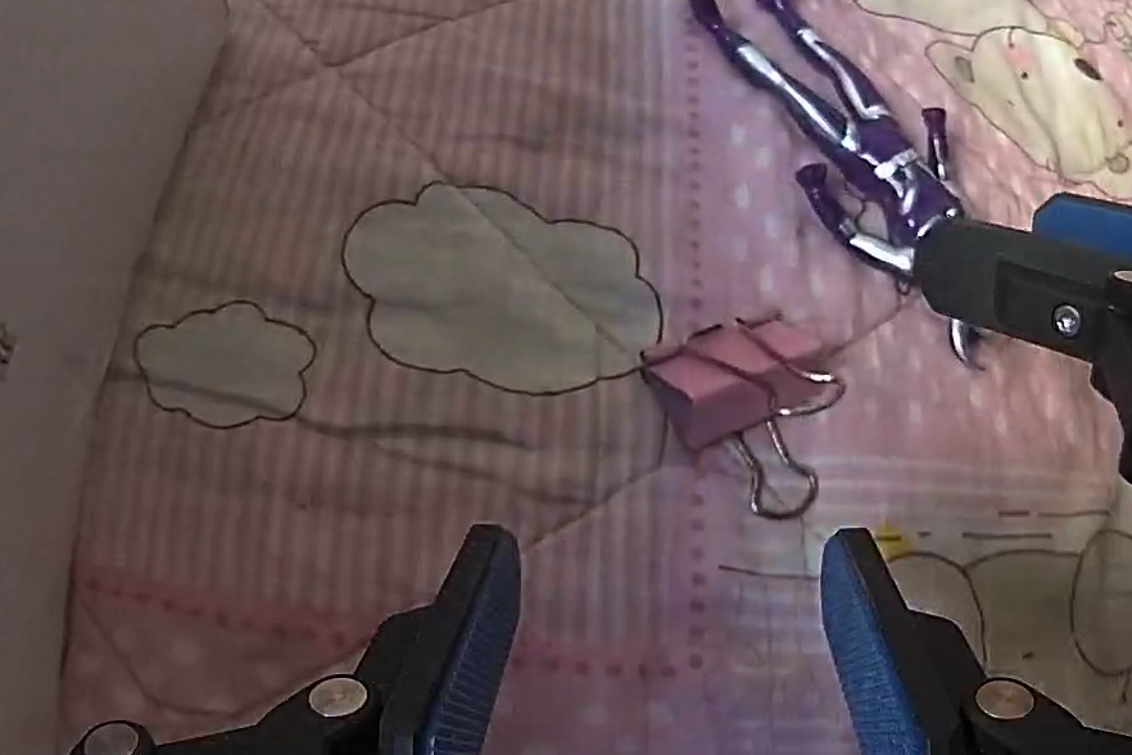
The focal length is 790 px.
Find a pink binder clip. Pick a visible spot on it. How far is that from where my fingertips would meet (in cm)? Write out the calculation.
Where the fingertips would meet: pixel (662, 547), depth ≈ 13.1 cm
Pink binder clip: pixel (750, 374), depth ≈ 16.2 cm
Ahead = object depth - fingertip depth = 16.2 - 13.1 = 3.1 cm
Right of the fingertips ≈ 1.8 cm
Down from the fingertips ≈ -2.8 cm
Total distance = √(ahead² + right² + down²) = √(3.1² + 1.8² + (-2.8)²) = 4.5 cm
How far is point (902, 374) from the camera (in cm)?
17.3
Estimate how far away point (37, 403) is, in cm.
10.0
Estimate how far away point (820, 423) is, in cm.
16.4
